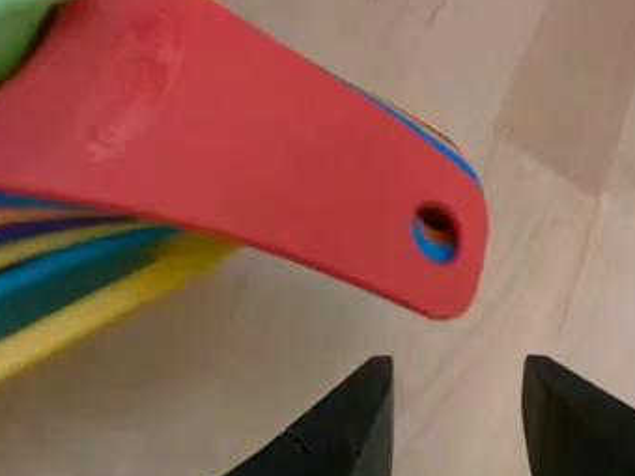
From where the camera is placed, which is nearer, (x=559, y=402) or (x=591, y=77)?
(x=559, y=402)

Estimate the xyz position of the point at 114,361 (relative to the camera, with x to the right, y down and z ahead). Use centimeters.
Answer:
(-4.7, 2.9, 14.7)

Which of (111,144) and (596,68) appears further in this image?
(596,68)

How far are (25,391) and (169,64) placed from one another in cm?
9.0

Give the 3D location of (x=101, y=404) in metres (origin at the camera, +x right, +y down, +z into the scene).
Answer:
(-0.048, 0.038, 0.143)

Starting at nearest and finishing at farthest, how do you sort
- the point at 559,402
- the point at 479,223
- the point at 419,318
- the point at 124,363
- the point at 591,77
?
the point at 559,402 → the point at 479,223 → the point at 124,363 → the point at 419,318 → the point at 591,77

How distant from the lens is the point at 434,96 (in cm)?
20.1

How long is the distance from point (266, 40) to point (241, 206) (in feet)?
0.084

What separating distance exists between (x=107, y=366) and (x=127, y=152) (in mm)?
79

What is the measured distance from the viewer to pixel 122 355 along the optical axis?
148mm

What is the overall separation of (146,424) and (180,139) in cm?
8.4

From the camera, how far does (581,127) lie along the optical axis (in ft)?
0.700

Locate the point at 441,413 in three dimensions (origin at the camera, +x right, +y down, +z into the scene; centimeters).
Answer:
(3.4, 4.8, 16.1)

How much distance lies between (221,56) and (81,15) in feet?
0.060

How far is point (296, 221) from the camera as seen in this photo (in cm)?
8.9

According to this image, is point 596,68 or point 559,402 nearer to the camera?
point 559,402

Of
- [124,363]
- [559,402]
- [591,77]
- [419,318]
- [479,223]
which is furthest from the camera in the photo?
[591,77]

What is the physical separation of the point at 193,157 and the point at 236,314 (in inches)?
3.11

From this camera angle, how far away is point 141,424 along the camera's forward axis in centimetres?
14.3

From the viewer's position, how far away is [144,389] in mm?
146

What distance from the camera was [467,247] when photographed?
3.97 inches

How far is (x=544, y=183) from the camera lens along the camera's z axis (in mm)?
199

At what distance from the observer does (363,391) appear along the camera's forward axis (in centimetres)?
8.7
